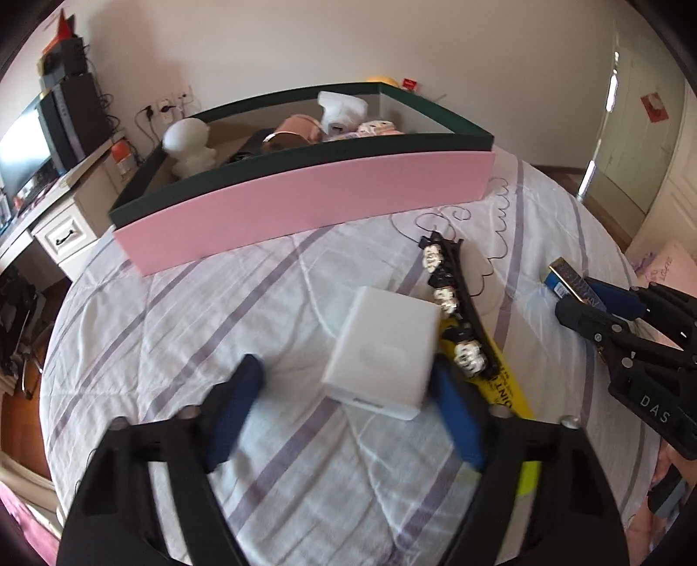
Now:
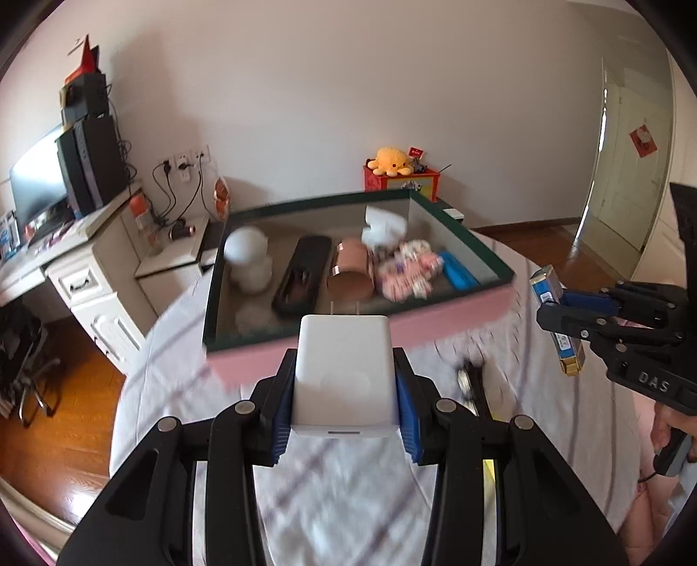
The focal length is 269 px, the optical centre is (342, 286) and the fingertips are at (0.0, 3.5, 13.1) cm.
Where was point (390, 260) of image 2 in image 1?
[342, 135]
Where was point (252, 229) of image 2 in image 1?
[191, 119]
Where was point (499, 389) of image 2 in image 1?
[480, 272]
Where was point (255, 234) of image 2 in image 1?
[194, 122]
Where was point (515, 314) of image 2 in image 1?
[501, 197]
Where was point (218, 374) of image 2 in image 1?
[127, 255]
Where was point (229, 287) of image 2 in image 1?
[169, 178]
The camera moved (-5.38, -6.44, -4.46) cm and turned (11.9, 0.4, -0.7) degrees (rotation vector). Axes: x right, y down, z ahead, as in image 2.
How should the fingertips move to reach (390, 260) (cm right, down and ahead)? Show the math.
In image 1: (342, 135)
Lens distortion: too large to triangulate
Depth ~ 29.0 cm
Right of the camera = (x - centre x) * depth / focal length = (390 - 342) * 29.0 / 269 = 5.2 cm
Down from the camera = (y - centre y) * depth / focal length = (260 - 286) * 29.0 / 269 = -2.8 cm
From the fingertips = (right, down, depth) - fingertips = (5.2, -2.8, 29.0) - (0.0, 3.5, 13.1) = (5.2, -6.3, 15.9) cm
Would the fingertips close on that exact spot? no
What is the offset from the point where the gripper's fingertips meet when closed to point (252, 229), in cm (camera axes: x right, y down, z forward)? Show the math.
In image 1: (191, 119)
Lens distortion: too large to triangulate
Depth ~ 27.1 cm
Right of the camera ~ -9.6 cm
Down from the camera ~ -6.1 cm
From the fingertips = (right, down, depth) - fingertips = (-9.6, -6.1, 27.1) - (0.0, 3.5, 13.1) = (-9.6, -9.6, 14.0) cm
Would the fingertips close on that exact spot? no
